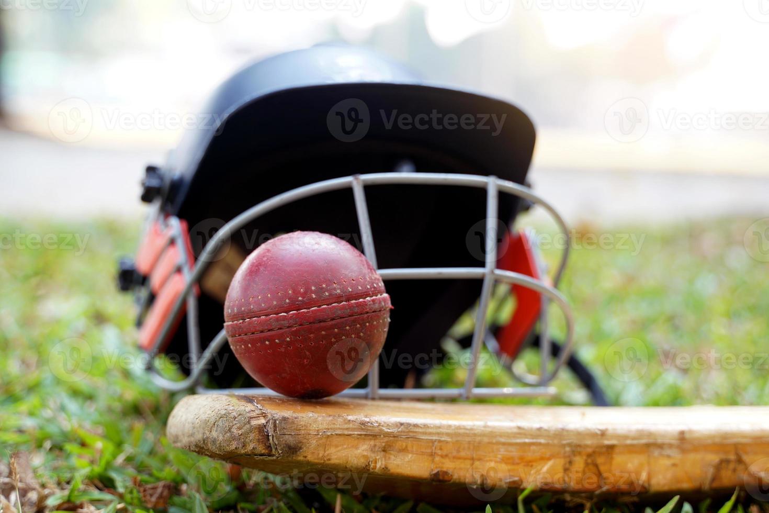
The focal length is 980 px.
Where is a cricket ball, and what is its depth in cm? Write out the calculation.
Position in the image: (306, 314)
Edge pixels: (284, 234), (329, 394)
Apparent span = √((329 - 284)² + (394 - 234)²) = 166 px
Real span ≈ 7.2 cm
Distance from the camera = focal length · real span / apparent span = 980 · 7.2 / 166 = 42.5 cm
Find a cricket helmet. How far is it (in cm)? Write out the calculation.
Position in the image: (307, 183)
Edge pixels: (150, 211), (547, 204)
Apparent span = √((547 - 150)² + (211 - 204)²) = 397 px
Real span ≈ 22.3 cm
Distance from the camera = focal length · real span / apparent span = 980 · 22.3 / 397 = 55.0 cm
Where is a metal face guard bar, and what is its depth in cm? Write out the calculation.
Position in the image: (387, 274)
Edge pixels: (184, 289), (559, 280)
Apparent span = √((559 - 184)² + (289 - 280)²) = 375 px
Real span ≈ 18.9 cm
Distance from the camera = focal length · real span / apparent span = 980 · 18.9 / 375 = 49.4 cm
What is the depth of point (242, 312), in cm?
42.5
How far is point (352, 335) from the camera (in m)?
0.422
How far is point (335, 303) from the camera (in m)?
0.419
